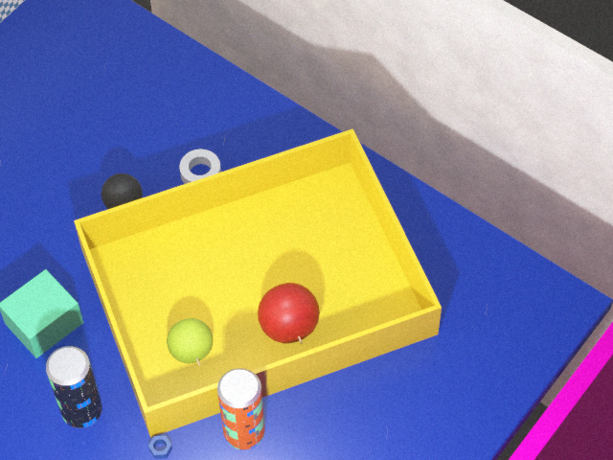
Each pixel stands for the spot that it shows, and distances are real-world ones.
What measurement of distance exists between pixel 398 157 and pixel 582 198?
372mm

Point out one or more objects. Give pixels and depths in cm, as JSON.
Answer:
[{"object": "can", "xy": [74, 386], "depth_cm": 187.6}, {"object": "ball", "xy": [121, 190], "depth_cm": 210.4}]

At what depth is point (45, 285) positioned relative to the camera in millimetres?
2026

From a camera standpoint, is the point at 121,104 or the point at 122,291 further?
the point at 121,104

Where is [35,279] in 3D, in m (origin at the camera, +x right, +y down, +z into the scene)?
(-0.355, 0.065, 2.031)

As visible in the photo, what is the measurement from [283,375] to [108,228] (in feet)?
1.071

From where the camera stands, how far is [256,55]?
2.599 m

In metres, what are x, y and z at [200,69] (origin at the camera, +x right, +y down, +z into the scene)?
(-0.156, -0.236, 2.277)

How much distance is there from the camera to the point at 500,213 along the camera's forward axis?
245.6cm

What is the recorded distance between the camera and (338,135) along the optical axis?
2.121 m

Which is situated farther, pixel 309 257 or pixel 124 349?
pixel 309 257

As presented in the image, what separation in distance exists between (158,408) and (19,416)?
202 millimetres

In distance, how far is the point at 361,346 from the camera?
1.986 m

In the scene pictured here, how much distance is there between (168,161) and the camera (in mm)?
2193

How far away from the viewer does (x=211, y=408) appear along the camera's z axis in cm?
197.0

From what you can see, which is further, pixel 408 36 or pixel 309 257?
pixel 408 36

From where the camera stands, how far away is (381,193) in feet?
6.798

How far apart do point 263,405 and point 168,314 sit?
18.5 centimetres
